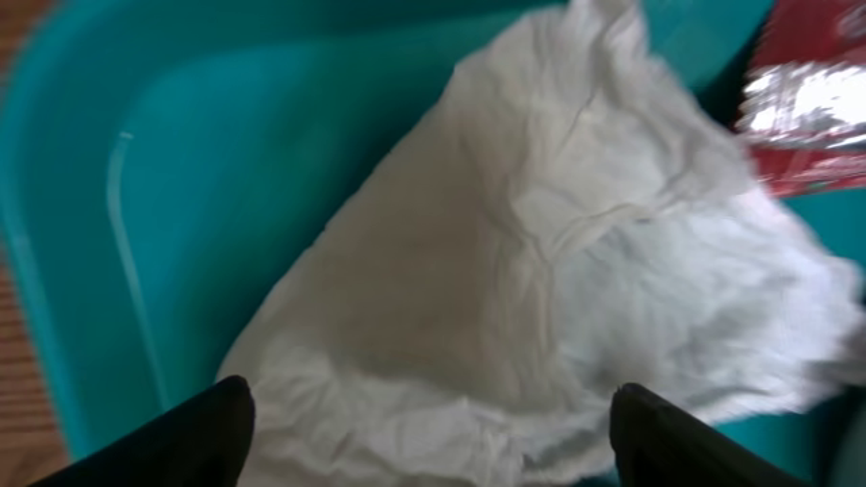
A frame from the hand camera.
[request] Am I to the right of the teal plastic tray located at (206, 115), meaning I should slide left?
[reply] yes
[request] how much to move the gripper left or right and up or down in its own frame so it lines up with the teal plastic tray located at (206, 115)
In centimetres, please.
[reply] In gripper coordinates, pointing the fingers straight at the teal plastic tray located at (206, 115) calls for a shift of 5.2cm left and 5.5cm up.
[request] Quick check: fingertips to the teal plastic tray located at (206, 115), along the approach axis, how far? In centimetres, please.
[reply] Only counting the approach direction, the teal plastic tray located at (206, 115) is forward of the fingertip plane by 3.3cm.
